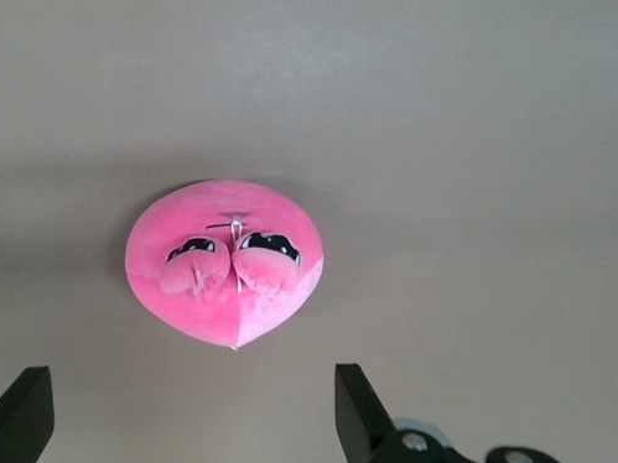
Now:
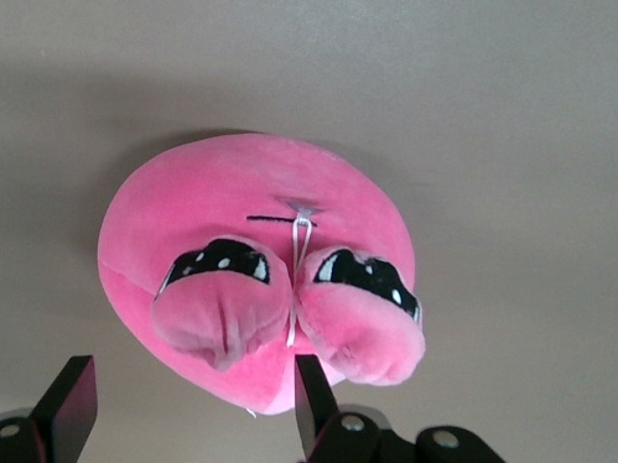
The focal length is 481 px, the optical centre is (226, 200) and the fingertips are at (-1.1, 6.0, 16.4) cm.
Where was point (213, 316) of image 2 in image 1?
[188, 271]
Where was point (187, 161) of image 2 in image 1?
[169, 203]
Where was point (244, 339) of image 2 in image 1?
[204, 277]
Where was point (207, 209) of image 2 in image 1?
[183, 227]
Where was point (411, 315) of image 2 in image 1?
[293, 258]
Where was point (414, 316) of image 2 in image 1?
[295, 259]
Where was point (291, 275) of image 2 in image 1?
[230, 250]
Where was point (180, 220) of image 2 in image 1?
[169, 236]
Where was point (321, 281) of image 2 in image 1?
[243, 248]
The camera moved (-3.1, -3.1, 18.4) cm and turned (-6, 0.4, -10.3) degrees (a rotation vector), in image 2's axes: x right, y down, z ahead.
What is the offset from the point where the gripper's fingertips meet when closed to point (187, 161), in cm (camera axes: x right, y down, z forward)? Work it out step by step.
Same point in image 1: (169, 203)
Lens distortion: small, but the parallax is too slight for a reliable depth
Depth ~ 25.8 cm
Right of the camera = (x - centre x) * depth / focal length = (187 - 226) * 25.8 / 481 = -2.1 cm
Down from the camera = (y - centre y) * depth / focal length = (161 - 200) * 25.8 / 481 = -2.1 cm
Offset = (right, down, depth) - fingertips = (-2.1, -2.1, 25.8) - (-1.1, 6.0, 16.4) = (-1.0, -8.1, 9.4) cm
Between the fingers? no
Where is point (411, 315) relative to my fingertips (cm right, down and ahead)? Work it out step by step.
Same point in image 1: (293, 258)
Lens distortion: small
With the camera's turn undone = (293, 258) rotated by (6, -0.4, 10.3) degrees = (282, 218)
Shift in x = 282 - 411 = -129 px
Pixels from centre = 282 - 226 = 56 px
Depth = (focal length * move right - pixels from centre * move ahead) / shift = (481 * (-3.1) - 56 * 18.4) / (-129) = (-1491.1 - 1030.4) / (-129) = -2521.5 / (-129) = 19.5 cm
Right of the camera = (x - centre x) * depth / focal length = (411 - 226) * 19.5 / 481 = 7.5 cm
Down from the camera = (y - centre y) * depth / focal length = (315 - 200) * 19.5 / 481 = 4.7 cm
Offset = (right, down, depth) - fingertips = (7.5, 4.7, 19.5) - (-1.1, 6.0, 16.4) = (8.6, -1.3, 3.1) cm
Between the fingers? no
